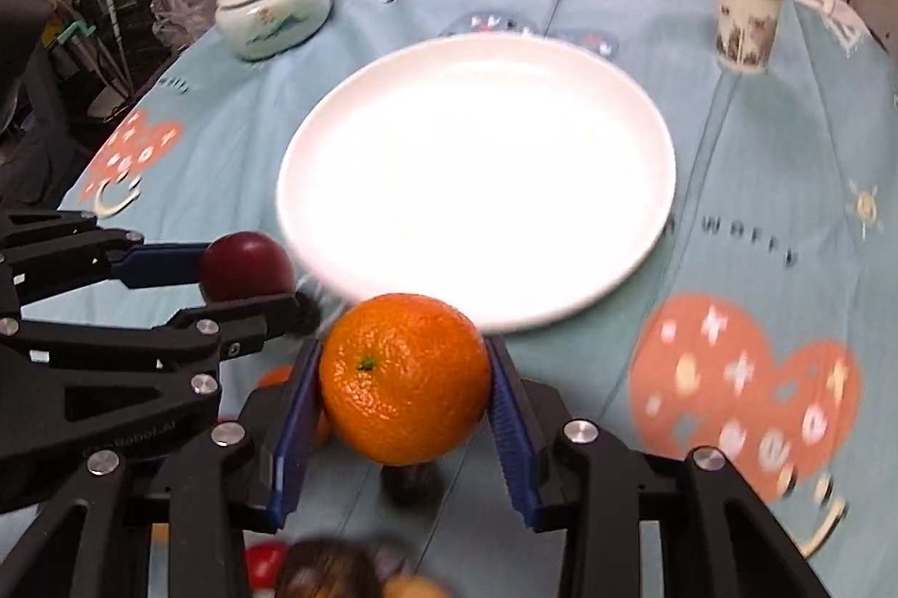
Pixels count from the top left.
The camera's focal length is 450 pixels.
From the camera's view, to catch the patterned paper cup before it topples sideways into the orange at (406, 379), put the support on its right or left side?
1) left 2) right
1)
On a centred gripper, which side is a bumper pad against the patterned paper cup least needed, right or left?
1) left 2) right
1)
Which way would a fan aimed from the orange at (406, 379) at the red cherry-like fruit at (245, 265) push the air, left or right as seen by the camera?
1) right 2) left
2)
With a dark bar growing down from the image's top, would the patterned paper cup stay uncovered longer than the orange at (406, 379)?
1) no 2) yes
1)
